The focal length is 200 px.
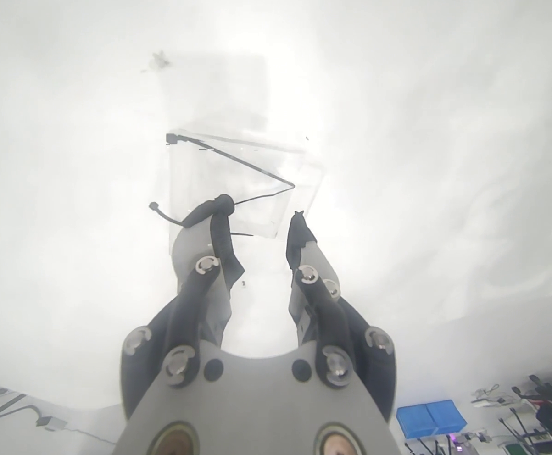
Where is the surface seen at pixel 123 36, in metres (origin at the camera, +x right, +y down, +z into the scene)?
(-0.090, -0.112, 0.112)

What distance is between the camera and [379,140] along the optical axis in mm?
165

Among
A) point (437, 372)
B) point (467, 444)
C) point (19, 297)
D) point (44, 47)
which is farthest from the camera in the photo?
point (467, 444)

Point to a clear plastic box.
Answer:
(300, 165)

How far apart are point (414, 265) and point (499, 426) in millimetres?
5504

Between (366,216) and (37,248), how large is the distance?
0.320 m

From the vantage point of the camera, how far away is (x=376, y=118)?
0.511 ft

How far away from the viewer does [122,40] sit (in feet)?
0.370

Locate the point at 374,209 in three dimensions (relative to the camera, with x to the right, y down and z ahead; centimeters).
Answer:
(9.2, -1.7, 20.1)

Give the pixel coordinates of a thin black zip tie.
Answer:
(254, 168)

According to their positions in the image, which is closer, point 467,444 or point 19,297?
point 19,297

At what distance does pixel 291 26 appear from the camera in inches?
4.75

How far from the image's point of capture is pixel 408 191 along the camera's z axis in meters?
0.194

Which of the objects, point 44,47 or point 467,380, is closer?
point 44,47

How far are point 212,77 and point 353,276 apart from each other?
23.7cm

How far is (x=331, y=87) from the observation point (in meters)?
0.141

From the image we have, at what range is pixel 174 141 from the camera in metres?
0.146

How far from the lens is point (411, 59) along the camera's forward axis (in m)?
0.138

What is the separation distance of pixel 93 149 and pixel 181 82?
0.277 ft
